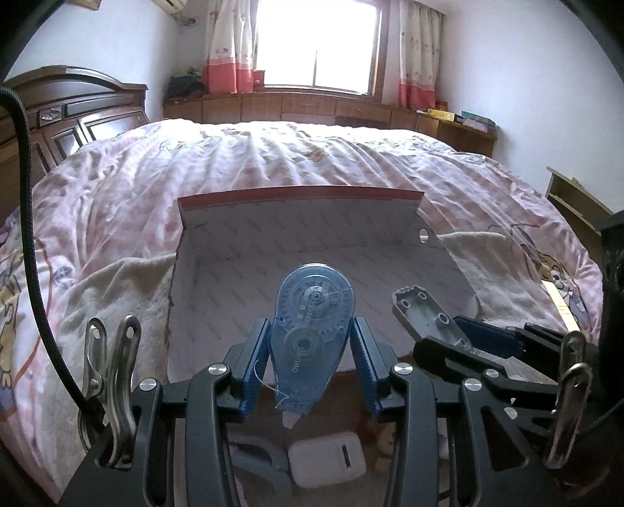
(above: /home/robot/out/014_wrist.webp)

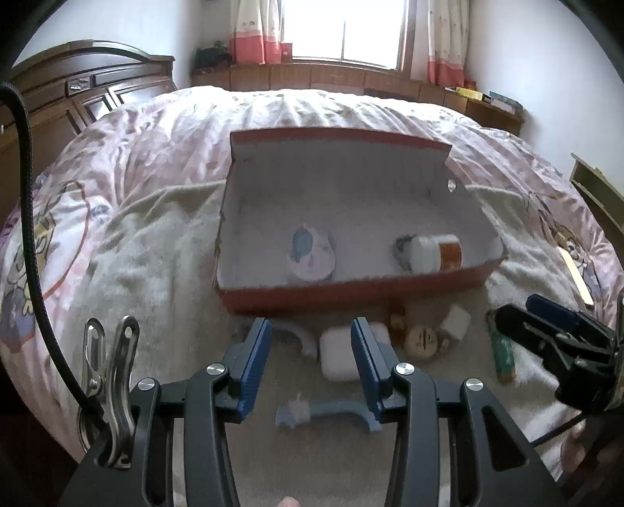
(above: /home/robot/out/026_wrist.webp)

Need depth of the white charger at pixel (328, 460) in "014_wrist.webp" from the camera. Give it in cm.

approx. 12.8 cm

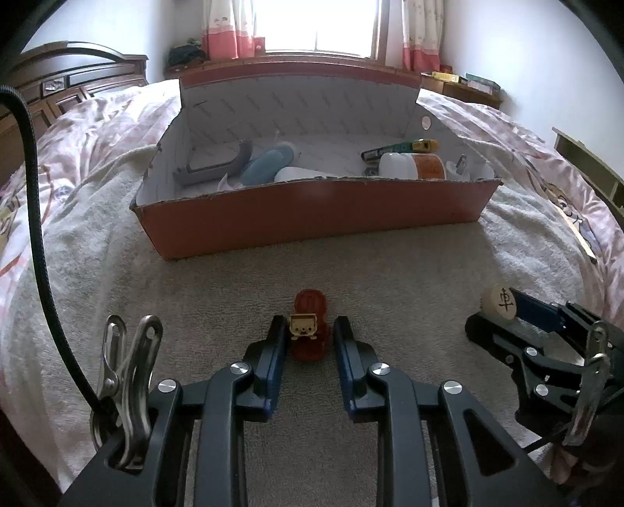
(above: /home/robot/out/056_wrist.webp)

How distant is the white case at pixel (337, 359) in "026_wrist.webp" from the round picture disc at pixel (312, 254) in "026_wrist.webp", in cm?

approx. 9.6 cm

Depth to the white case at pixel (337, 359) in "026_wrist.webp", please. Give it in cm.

approx. 16.2 cm

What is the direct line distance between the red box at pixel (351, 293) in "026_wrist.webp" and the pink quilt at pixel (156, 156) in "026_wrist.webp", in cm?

approx. 49.7 cm

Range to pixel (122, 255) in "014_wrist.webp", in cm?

approx. 26.6 cm

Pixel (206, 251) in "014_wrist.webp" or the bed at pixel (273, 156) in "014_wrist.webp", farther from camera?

the bed at pixel (273, 156) in "014_wrist.webp"

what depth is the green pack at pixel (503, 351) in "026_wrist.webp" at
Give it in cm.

approx. 17.0 cm

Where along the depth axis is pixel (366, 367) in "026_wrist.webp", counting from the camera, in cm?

approx. 8.6 cm

